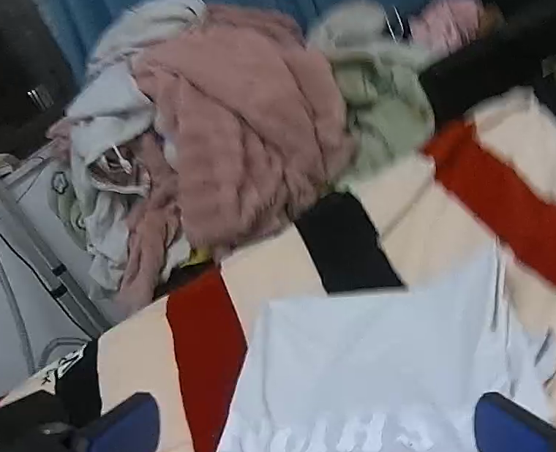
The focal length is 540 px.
Input: Please report the distance between the lens and point (x=478, y=279). [feet] Use a full sentence.
Output: The range from the camera to point (x=478, y=279) is 1.5 ft.
Input: Please report the distance between the lens and point (x=189, y=279). [feet] Use a full sentence.
Output: The range from the camera to point (x=189, y=279) is 4.1 ft.
Input: Please report the distance between the lens and point (x=319, y=12). [feet] Use a full sentence.
Output: The range from the camera to point (x=319, y=12) is 5.6 ft.
Input: Please report the distance between the lens and point (x=54, y=274). [feet] Use a full sentence.
Output: The range from the camera to point (x=54, y=274) is 5.0 ft.
Input: Please report the distance between the lens and point (x=501, y=35). [feet] Use a full sentence.
Output: The range from the camera to point (x=501, y=35) is 3.8 ft.
Input: Please report the distance between the lens and point (x=6, y=42). [feet] Use a full sentence.
Output: The range from the camera to point (x=6, y=42) is 5.4 ft.
Input: please estimate depth for point (x=274, y=268)
[feet] Use a full sentence.
Output: Point (x=274, y=268) has a depth from the camera of 2.2 ft.
